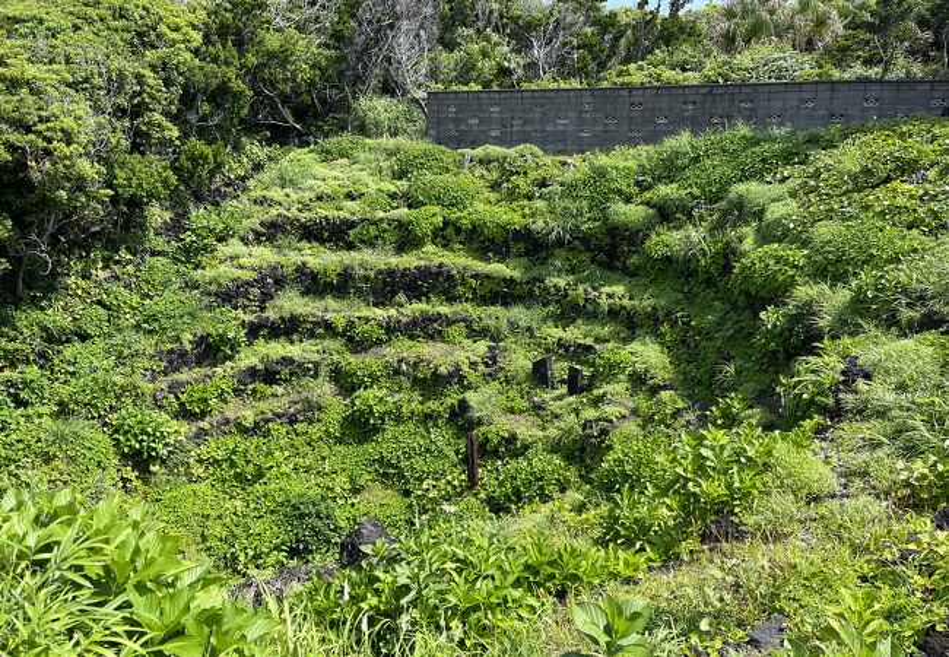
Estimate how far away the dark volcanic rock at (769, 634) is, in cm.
366.2
